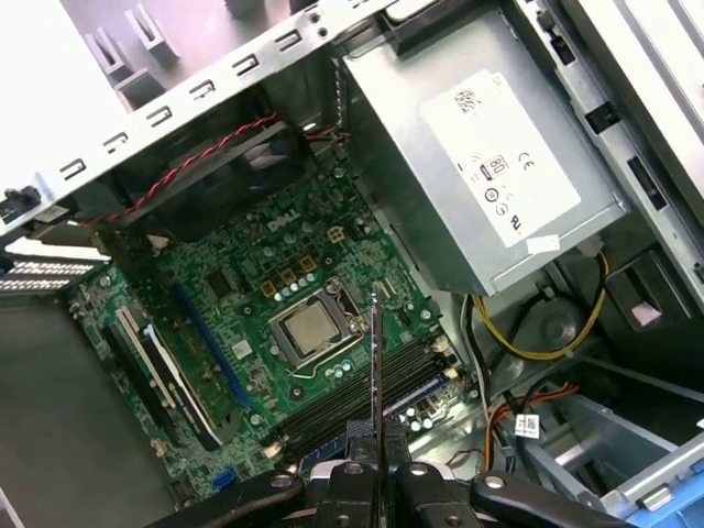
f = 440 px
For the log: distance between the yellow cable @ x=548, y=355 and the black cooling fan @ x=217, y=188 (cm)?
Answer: 24.8 centimetres.
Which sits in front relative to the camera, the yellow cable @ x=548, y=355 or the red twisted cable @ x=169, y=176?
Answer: The red twisted cable.
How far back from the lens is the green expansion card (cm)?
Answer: 34.2 centimetres.
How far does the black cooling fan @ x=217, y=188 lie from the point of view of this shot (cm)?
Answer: 23.7 centimetres.
